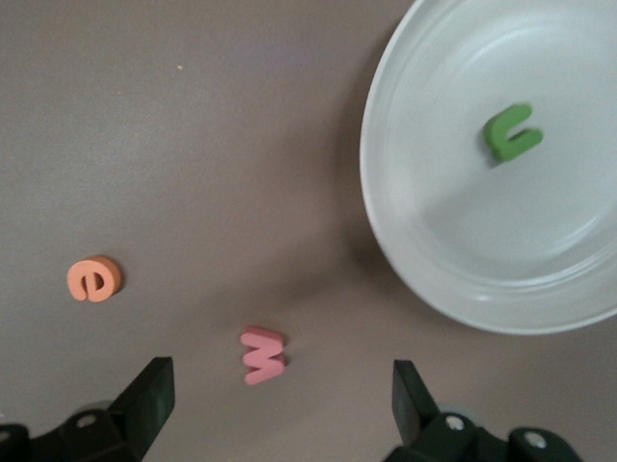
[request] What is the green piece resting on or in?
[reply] In the white dish
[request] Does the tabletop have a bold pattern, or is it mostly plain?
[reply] Mostly plain
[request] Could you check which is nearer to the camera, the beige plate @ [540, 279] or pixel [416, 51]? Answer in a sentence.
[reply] Between the beige plate @ [540, 279] and pixel [416, 51], the one that comes first in depth is pixel [416, 51].
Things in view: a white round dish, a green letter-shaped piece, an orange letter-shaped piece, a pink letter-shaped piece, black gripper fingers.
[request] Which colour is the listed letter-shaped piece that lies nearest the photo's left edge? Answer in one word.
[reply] Orange
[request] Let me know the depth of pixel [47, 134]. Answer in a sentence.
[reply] In camera coordinates, pixel [47, 134] has a depth of 19.1 cm.
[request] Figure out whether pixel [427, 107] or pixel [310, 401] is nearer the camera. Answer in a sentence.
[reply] In the comparison between pixel [310, 401] and pixel [427, 107], the closer to the camera is pixel [427, 107].
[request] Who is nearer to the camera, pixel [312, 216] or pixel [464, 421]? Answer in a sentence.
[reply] Between pixel [312, 216] and pixel [464, 421], the one more in the foreground is pixel [464, 421].
